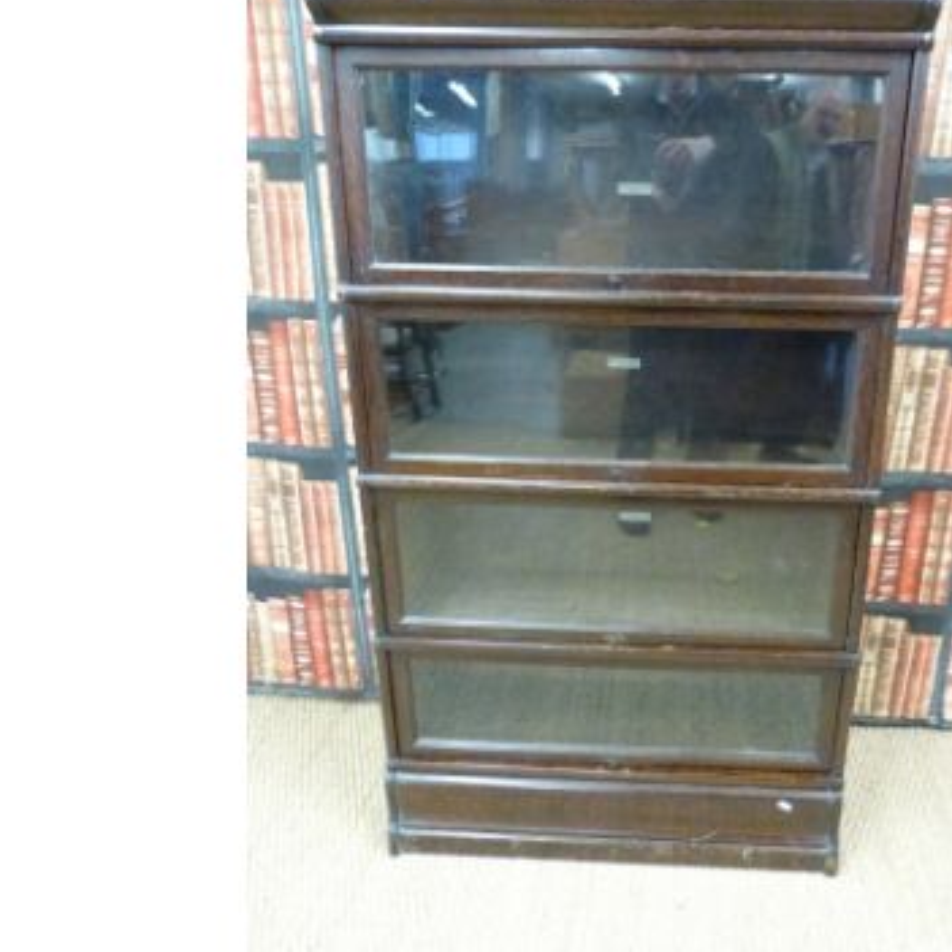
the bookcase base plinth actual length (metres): 0.8
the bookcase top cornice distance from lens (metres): 1.7
